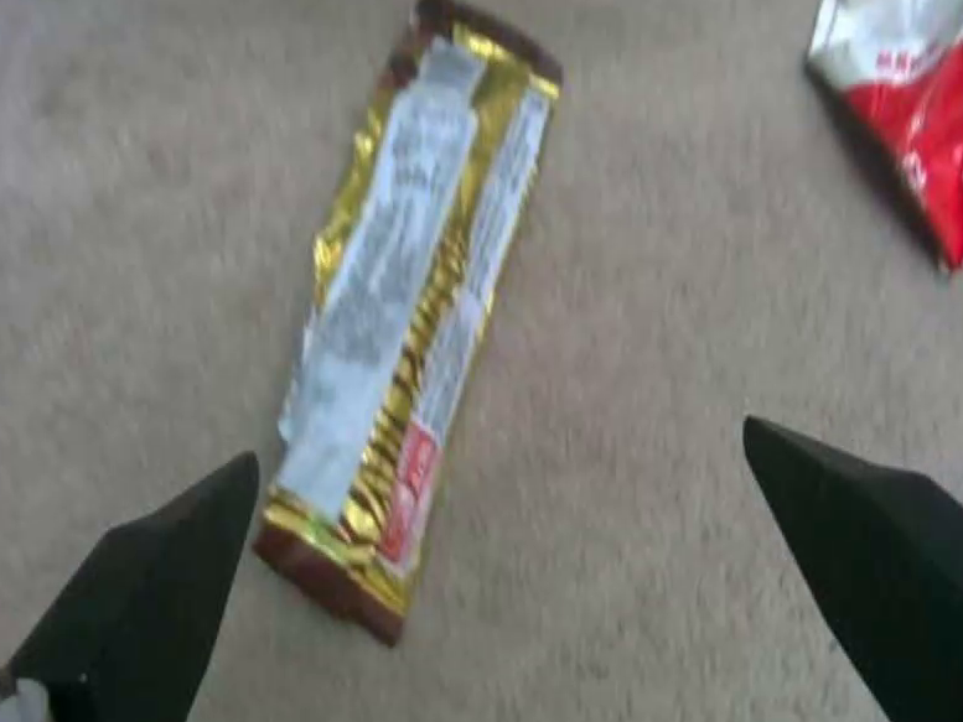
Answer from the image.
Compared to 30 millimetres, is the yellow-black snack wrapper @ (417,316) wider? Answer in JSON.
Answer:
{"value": true}
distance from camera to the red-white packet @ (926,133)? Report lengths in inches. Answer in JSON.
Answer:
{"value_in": 11.9}
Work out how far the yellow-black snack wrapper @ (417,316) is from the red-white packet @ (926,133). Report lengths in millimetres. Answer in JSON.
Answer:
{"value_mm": 278}
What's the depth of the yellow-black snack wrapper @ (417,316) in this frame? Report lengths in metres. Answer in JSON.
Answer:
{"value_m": 0.206}
